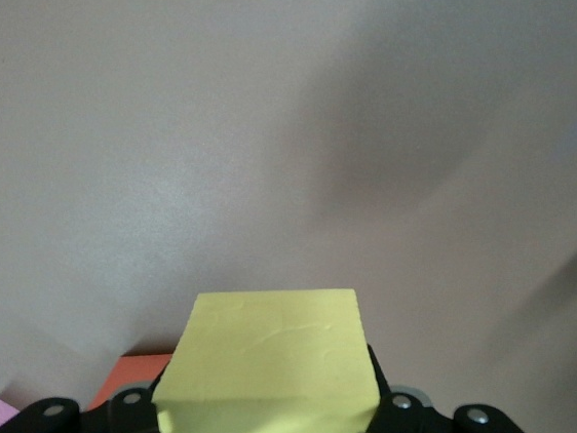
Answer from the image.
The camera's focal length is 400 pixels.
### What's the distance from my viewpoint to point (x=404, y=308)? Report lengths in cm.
I'd estimate 32.1 centimeters.

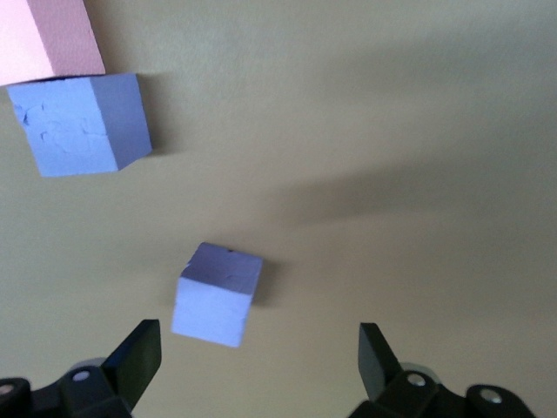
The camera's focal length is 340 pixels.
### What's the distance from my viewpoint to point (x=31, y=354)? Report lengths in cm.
I'd estimate 39.6 centimeters.

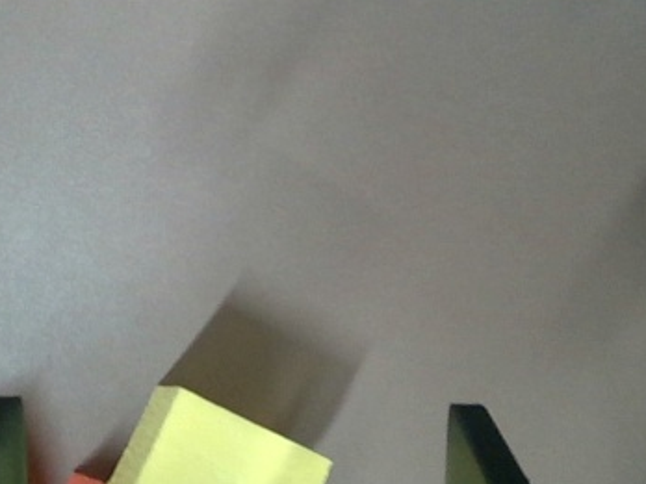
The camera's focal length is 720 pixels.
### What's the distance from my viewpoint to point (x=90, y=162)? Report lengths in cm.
I'd estimate 28.4 centimeters.

